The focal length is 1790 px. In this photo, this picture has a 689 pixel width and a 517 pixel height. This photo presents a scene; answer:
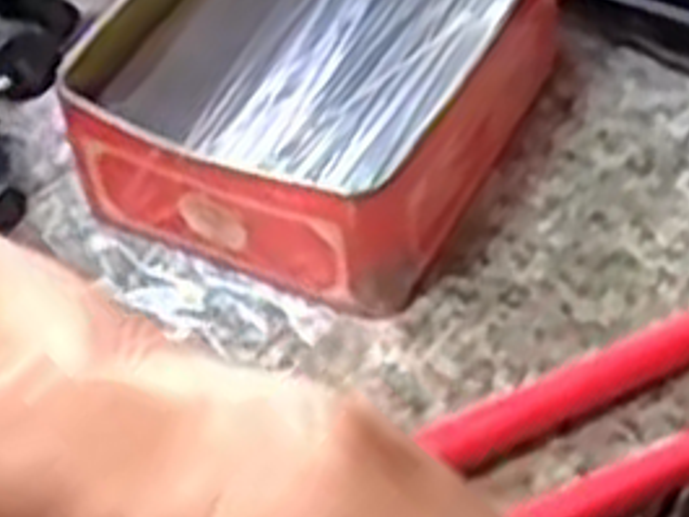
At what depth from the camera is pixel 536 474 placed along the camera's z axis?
1.424ft

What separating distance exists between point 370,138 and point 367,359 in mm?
60

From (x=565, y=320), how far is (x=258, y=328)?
0.080 m

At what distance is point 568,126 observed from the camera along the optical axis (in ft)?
1.662

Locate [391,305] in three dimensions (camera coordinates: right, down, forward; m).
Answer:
(0.012, 0.012, 0.470)

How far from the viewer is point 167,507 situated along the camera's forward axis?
0.551ft

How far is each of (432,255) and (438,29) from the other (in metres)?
0.076

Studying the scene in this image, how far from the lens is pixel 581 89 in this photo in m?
0.519

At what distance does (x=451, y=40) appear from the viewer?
50.0cm

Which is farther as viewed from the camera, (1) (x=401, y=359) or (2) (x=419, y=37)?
(2) (x=419, y=37)

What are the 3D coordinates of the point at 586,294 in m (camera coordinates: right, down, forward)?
(0.063, 0.010, 0.467)

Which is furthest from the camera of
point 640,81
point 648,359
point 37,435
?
point 640,81

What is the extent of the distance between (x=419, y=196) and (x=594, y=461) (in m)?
0.079

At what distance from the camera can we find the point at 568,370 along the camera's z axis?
0.444 metres

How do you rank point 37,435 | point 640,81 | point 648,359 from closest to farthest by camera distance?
point 37,435, point 648,359, point 640,81

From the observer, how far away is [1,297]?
0.191 meters

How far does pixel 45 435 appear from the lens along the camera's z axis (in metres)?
0.167

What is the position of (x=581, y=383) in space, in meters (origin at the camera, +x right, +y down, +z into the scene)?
(0.059, 0.031, 0.442)

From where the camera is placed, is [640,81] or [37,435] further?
[640,81]

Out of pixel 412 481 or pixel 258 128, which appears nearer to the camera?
pixel 412 481

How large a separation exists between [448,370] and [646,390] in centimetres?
5.0

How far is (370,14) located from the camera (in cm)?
51.1
